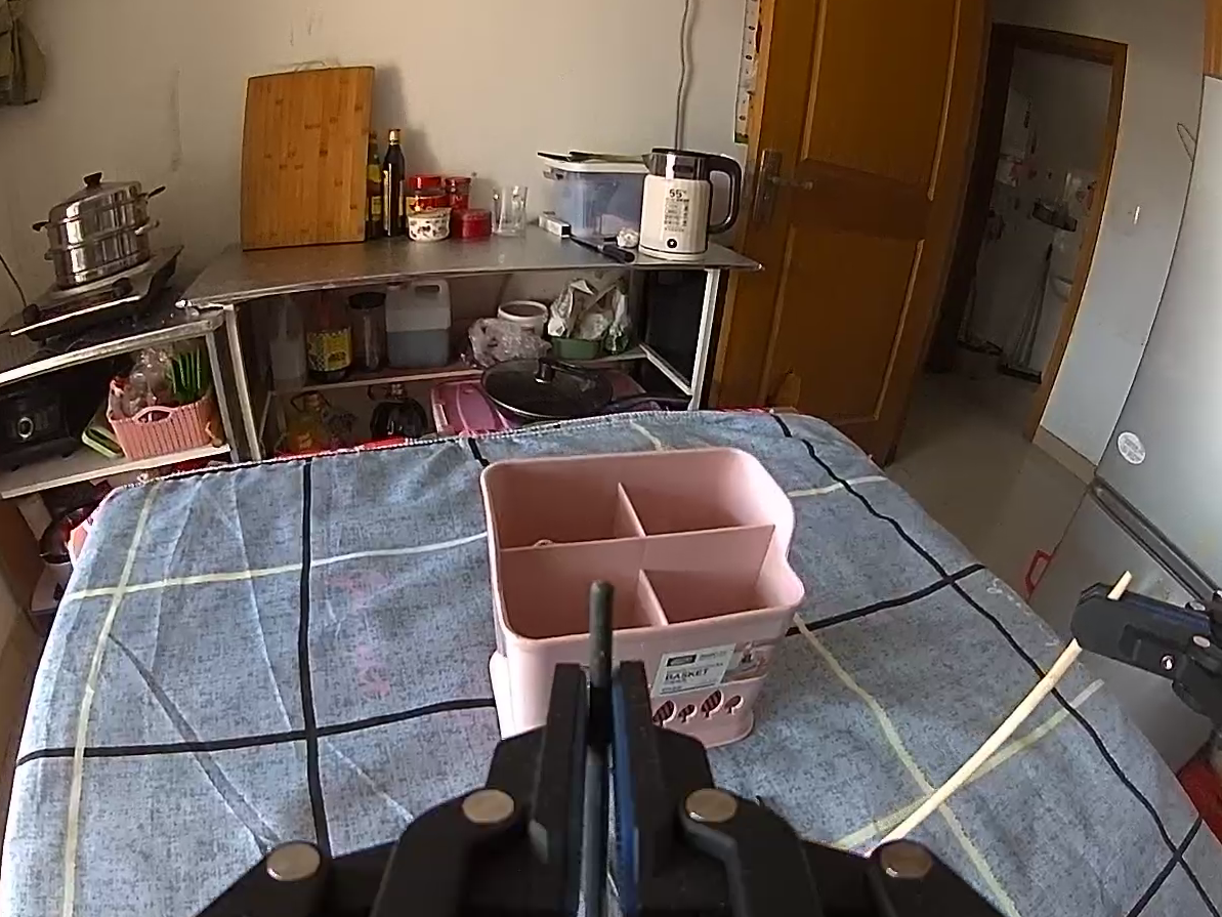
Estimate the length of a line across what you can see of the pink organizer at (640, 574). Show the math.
Physical size ≈ 15.1 cm
Edge pixels: (494, 608), (803, 593)
Size in the image = sqrt((803 - 494)^2 + (608 - 593)^2) = 309 px
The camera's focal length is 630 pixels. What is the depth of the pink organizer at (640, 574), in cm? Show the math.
Depth = focal length * physical size / size in the image = 630 * 15.1 / 309 = 30.8 cm
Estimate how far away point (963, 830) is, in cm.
28.8
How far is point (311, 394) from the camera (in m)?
1.417
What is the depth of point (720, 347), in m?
1.517
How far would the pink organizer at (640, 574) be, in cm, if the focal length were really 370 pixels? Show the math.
Depth = focal length * physical size / size in the image = 370 * 15.1 / 309 = 18.1 cm
